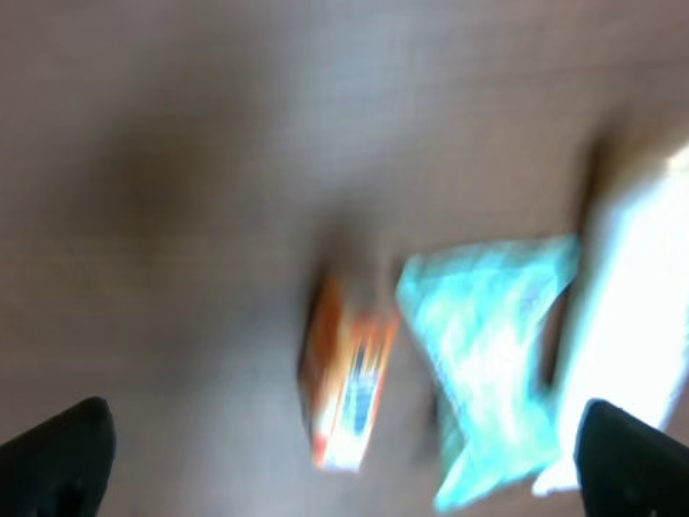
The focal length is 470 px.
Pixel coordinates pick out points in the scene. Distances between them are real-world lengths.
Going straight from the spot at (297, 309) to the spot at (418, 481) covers 0.134 metres.
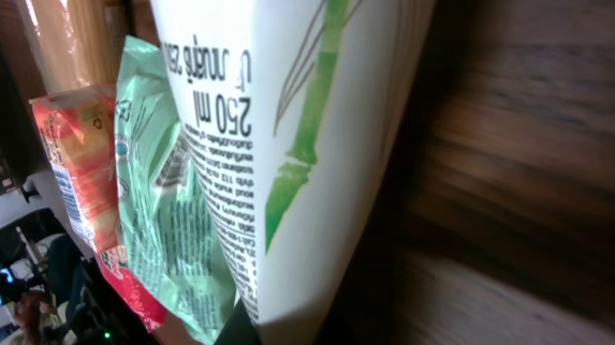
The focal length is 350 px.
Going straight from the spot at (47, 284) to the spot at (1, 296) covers 0.199 metres.
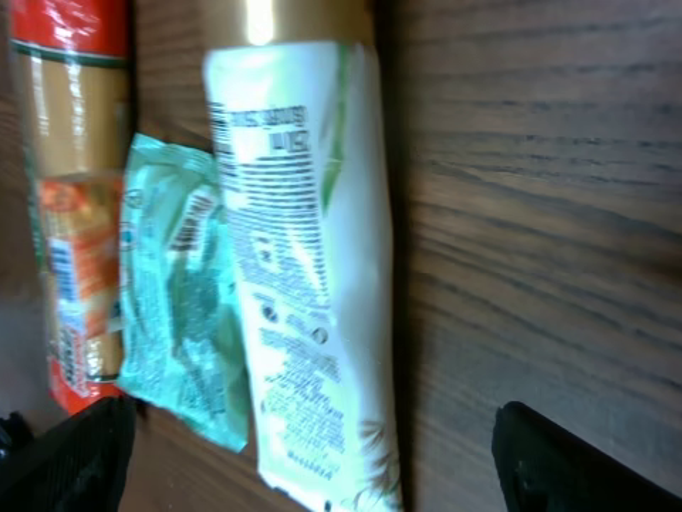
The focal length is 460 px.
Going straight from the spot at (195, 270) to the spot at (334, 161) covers 0.089 metres.
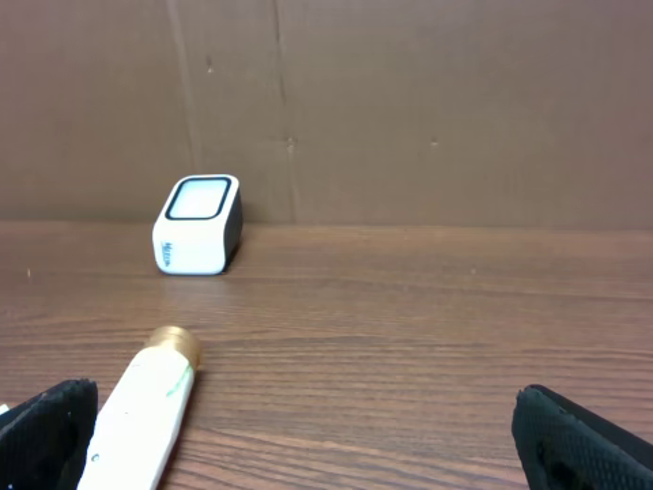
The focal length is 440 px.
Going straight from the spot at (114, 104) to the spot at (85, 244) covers 0.214 metres.
